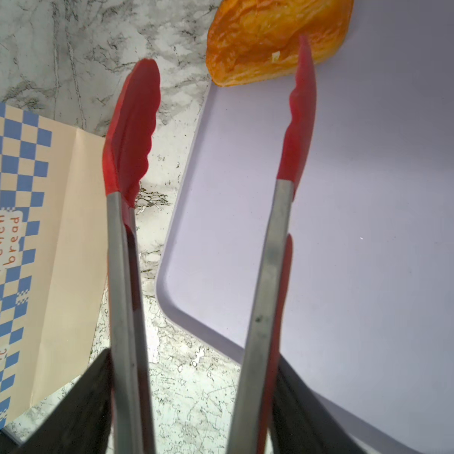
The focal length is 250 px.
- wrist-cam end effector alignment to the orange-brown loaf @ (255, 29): right by 0.047 meters; up by 0.123 meters
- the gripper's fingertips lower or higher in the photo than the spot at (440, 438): higher
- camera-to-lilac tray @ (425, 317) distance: 0.183 meters
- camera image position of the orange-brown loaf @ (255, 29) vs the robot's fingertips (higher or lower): higher
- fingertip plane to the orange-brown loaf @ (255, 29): 0.172 meters
